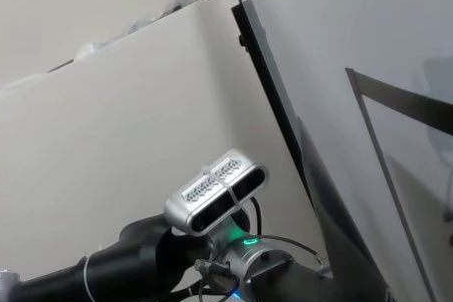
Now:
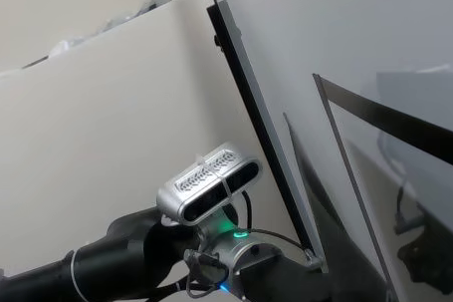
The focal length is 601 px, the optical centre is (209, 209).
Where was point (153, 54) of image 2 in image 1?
[177, 55]
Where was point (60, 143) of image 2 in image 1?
[85, 146]
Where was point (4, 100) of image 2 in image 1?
[29, 104]
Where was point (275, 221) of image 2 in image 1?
[301, 222]
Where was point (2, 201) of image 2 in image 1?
[28, 205]
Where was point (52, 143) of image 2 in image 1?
[77, 146]
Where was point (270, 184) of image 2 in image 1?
[295, 185]
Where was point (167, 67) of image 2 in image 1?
[191, 68]
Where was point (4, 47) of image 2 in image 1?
[28, 52]
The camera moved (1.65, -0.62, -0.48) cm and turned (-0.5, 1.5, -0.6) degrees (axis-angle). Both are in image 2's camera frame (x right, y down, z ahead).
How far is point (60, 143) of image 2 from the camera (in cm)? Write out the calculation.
Same point in image 1: (85, 146)
Lens distortion: small
With the camera's turn undone = (85, 146) rotated by (0.5, -1.5, 0.6) degrees = (69, 139)
Shift in x = 69 - 60 = 9 px, too small to triangulate
Depth by eye ≈ 106.1 cm
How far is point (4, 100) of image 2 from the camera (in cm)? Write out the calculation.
Same point in image 1: (29, 104)
Lens distortion: small
With the camera's turn undone = (29, 104) rotated by (0.5, -1.5, 0.6) degrees = (13, 96)
Shift in x = 13 - 4 = 9 px, too small to triangulate
Depth by eye ≈ 105.2 cm
